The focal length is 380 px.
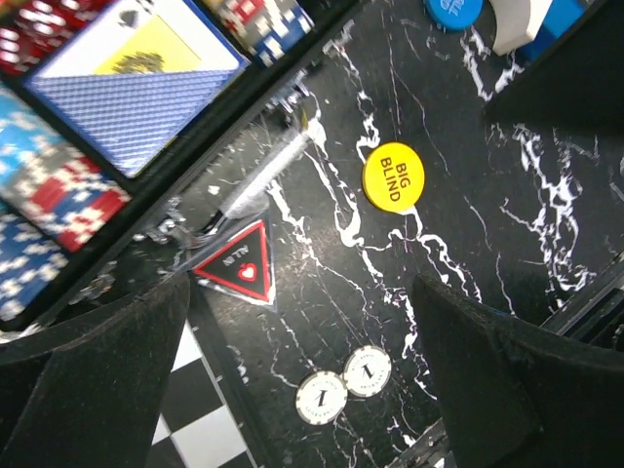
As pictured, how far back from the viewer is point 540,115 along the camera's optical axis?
0.185m

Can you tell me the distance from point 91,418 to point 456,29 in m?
0.331

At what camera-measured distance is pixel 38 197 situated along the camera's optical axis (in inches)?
6.87

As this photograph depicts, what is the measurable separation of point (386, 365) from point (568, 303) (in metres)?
0.200

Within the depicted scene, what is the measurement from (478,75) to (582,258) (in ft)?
0.665

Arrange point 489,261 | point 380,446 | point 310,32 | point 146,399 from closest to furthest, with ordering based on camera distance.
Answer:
point 146,399
point 310,32
point 380,446
point 489,261

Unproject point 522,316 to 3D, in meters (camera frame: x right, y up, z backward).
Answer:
(0.195, -0.071, -0.340)

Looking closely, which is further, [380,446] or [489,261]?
[489,261]

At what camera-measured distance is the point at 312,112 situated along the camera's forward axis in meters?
0.262

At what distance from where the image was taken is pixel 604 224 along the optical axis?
365mm

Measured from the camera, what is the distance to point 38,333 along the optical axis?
8.7cm

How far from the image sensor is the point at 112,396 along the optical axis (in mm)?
91

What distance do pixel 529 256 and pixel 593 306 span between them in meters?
0.092

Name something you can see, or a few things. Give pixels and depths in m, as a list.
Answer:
- card deck (136, 93): 0.197 m

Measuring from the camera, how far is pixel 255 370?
0.864ft

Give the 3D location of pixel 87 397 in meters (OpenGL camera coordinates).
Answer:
(-0.047, -0.034, -0.081)

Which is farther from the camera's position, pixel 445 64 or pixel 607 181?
pixel 607 181

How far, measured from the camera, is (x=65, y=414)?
0.242ft
